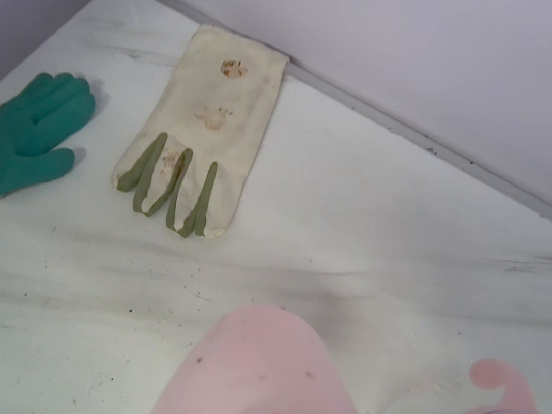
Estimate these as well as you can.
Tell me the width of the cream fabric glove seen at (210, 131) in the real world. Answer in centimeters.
14cm

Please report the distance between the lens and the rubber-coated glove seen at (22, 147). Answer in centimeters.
39cm

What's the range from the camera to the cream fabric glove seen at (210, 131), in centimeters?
40cm

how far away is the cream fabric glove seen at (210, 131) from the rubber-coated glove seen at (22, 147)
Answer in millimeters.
210mm

